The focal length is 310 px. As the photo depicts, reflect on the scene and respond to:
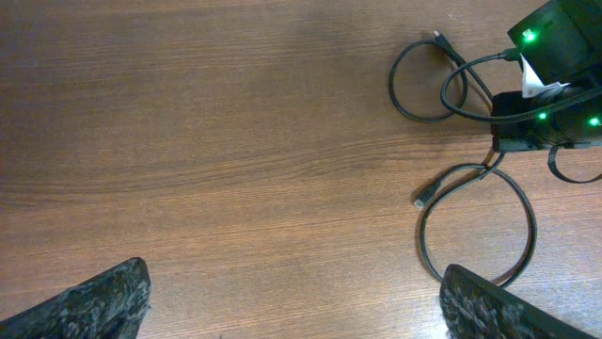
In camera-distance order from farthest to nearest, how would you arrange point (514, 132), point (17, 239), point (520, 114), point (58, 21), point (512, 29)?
point (58, 21) → point (17, 239) → point (514, 132) → point (520, 114) → point (512, 29)

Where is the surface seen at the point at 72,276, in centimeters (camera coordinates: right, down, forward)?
(-27.9, 13.0, 36.8)

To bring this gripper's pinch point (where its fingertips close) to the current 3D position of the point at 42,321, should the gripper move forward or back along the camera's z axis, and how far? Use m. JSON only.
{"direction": "back", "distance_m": 0.038}

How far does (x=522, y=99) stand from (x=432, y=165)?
0.129m

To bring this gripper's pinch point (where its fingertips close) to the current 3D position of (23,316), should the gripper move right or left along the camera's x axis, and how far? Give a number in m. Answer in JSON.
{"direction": "left", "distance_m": 0.053}

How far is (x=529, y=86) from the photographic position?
12.33 inches

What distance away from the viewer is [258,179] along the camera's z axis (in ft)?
1.324

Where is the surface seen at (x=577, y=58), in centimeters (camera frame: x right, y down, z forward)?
(21.3, -8.6, 23.4)

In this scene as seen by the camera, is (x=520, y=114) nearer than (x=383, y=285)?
Yes

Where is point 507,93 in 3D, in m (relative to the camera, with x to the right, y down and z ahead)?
(0.229, -0.085, 0.337)

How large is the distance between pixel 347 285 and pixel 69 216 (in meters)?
0.362

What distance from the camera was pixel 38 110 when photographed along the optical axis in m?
0.414

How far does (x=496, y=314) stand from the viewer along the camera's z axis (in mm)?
72

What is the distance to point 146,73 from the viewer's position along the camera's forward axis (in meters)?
0.432

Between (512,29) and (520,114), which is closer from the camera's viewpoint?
(512,29)

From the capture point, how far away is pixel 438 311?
1.228 feet

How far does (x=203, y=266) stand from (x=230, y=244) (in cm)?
4.2

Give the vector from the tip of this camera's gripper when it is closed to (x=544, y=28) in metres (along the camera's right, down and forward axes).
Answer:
(0.193, -0.146, 0.145)

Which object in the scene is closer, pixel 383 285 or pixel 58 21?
pixel 383 285

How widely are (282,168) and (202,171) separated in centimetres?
10.5

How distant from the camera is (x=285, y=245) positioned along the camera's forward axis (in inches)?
15.17

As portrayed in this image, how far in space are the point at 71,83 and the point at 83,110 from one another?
0.047 metres

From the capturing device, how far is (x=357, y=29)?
18.15 inches

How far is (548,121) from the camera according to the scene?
28.5 centimetres

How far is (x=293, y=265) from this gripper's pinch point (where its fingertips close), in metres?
0.298

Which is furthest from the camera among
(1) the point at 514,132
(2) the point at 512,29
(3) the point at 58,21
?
(3) the point at 58,21

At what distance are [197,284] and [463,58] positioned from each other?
48.9 cm
